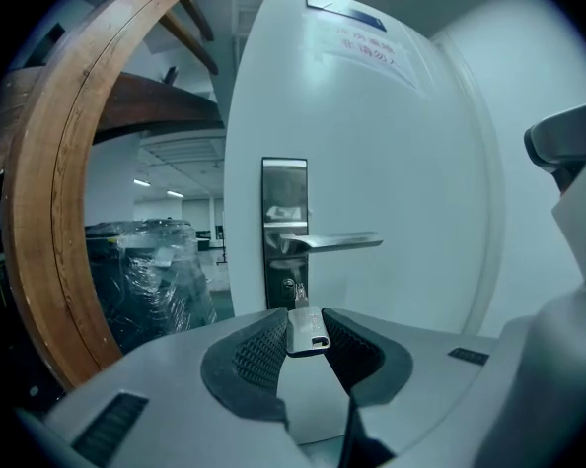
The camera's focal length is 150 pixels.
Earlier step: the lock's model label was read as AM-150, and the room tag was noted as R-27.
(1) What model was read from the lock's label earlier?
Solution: The lock's model label was read as AM-150.
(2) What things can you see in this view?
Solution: A white door, a lever handle, a lock plate, a key, a gripper, a curved wooden frame, plastic-wrapped items and ceiling lights.
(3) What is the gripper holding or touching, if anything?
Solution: A silver key
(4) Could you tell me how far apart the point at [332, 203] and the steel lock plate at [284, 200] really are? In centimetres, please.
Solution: 7.6
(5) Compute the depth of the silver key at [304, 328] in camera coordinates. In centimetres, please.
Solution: 9.2
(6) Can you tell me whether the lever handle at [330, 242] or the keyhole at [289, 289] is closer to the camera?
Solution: lever handle
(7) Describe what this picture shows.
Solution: A gripper holds a key up to the lock of a white door with a metal lever handle, with a wooden frame and a room containing plastic-wrapped items to the left.
